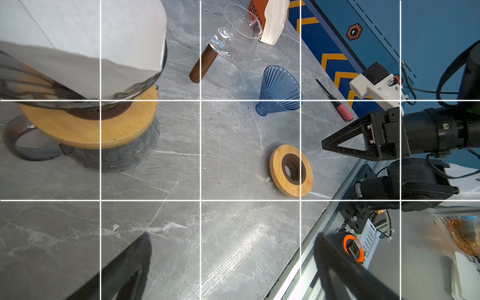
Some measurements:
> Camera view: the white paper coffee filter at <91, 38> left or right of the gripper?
left
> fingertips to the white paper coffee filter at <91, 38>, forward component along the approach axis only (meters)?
0.092
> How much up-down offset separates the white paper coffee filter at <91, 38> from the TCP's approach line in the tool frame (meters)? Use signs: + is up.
0.099
